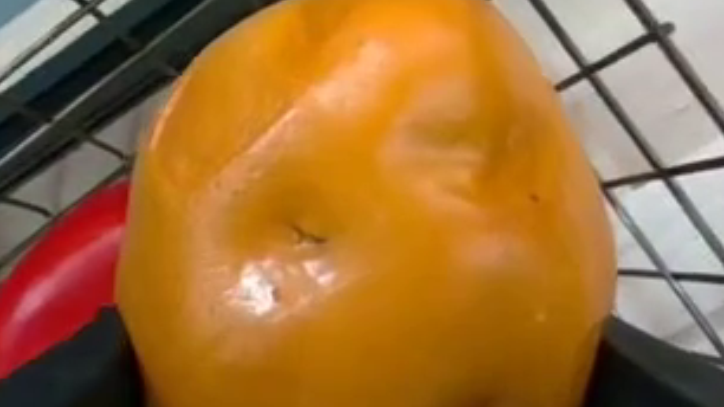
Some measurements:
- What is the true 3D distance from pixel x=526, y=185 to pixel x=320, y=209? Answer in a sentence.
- Taking depth into account, pixel x=526, y=185 and pixel x=320, y=209 are 0.023 m apart.
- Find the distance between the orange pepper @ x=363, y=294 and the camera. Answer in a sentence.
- Measured from the camera, the orange pepper @ x=363, y=294 is 0.079 m away.
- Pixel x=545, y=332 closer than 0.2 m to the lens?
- yes
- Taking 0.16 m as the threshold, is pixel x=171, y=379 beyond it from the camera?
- no
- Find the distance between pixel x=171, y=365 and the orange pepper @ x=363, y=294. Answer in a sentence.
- Measured point to point, pixel x=171, y=365 and the orange pepper @ x=363, y=294 are 0.023 m apart.
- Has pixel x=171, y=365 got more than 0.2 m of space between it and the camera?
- no
